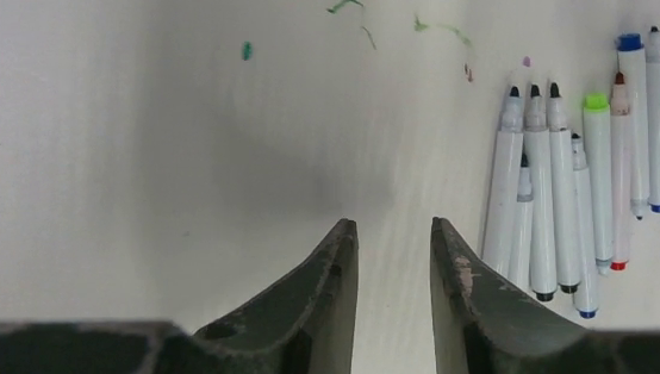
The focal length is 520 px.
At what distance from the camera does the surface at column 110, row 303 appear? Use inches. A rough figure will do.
5 in

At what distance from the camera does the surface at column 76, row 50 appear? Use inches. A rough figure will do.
5 in

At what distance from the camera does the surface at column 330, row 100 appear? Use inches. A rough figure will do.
6 in

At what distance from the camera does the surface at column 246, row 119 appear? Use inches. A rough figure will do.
5 in

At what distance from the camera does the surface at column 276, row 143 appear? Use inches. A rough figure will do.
6 in

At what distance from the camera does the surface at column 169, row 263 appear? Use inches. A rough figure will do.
6 in

